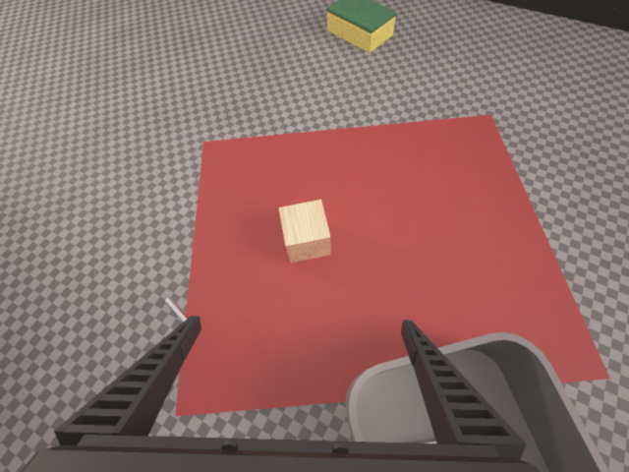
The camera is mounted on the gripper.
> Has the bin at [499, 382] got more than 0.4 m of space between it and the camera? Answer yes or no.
No
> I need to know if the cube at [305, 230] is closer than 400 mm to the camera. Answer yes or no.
Yes
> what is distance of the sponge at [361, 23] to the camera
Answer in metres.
Close to 0.445 m.
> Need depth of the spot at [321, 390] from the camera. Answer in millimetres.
Roughly 272 mm from the viewpoint.
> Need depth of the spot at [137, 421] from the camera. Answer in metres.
Close to 0.114 m.
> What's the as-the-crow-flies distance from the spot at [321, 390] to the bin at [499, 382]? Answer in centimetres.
approx 15.0 cm
